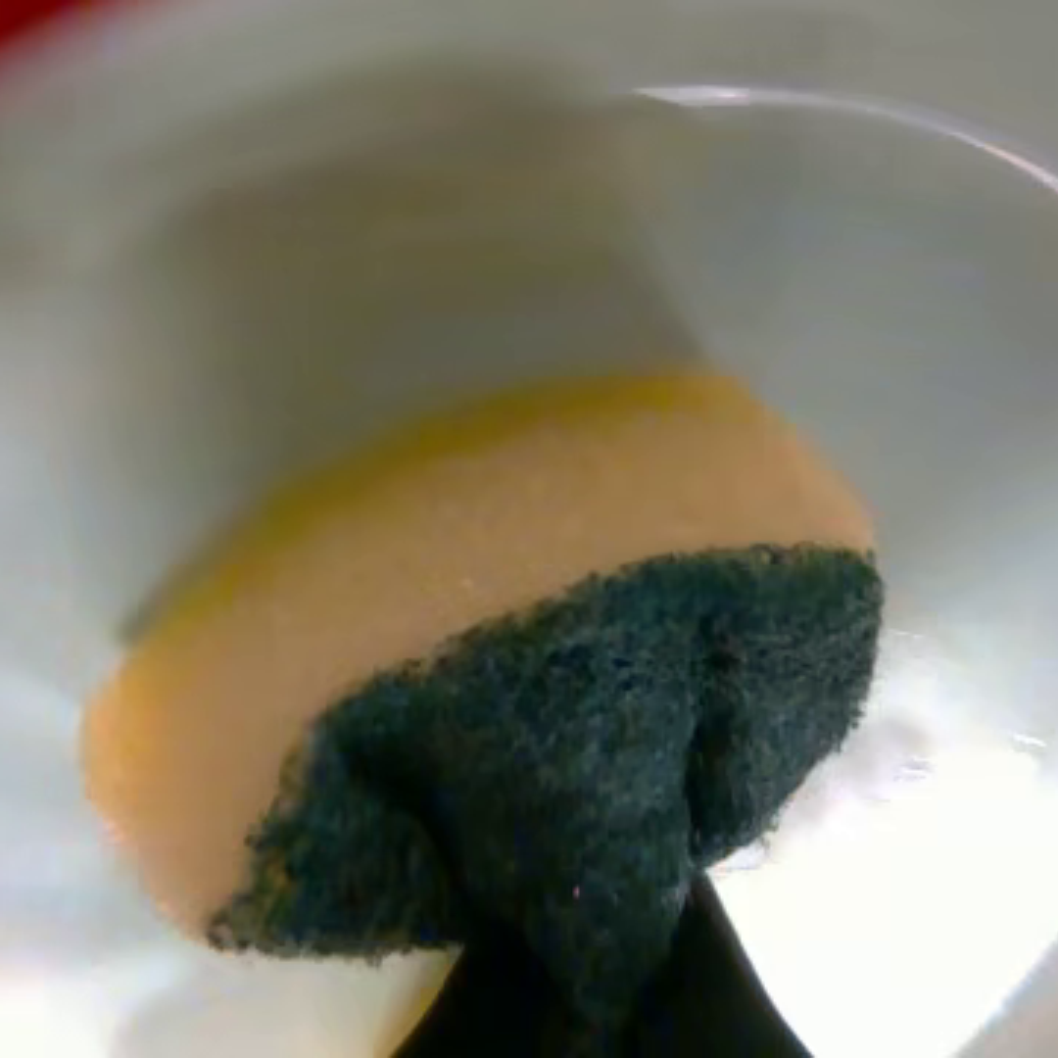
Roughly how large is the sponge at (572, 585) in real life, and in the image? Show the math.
Actual span: about 6.4 cm
Edge pixels: (285, 953), (732, 382)
Apparent span = sqrt((732 - 285)^2 + (953 - 382)^2) = 725 px
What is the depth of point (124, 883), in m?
0.087
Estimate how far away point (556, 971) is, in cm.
6.4
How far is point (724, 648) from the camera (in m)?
0.080
